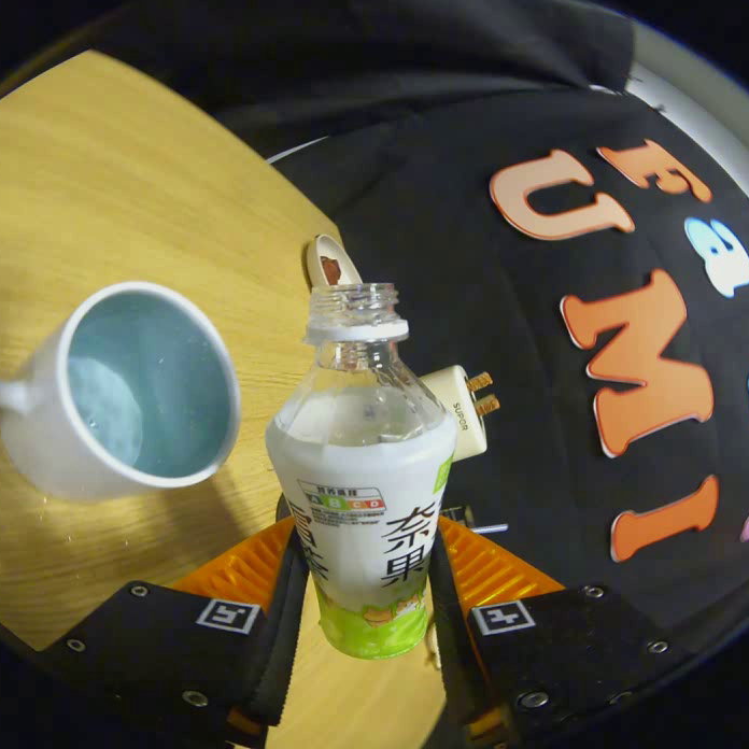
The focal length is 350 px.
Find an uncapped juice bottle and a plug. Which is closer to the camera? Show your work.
Uncapped juice bottle: at (363, 480), depth: about 8.1 cm
Plug: at (465, 406), depth: about 37.1 cm
Depths: 8.1 < 37.1
Closer: uncapped juice bottle
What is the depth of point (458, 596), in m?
0.08
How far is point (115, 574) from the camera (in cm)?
11.5
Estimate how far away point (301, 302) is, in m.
0.45
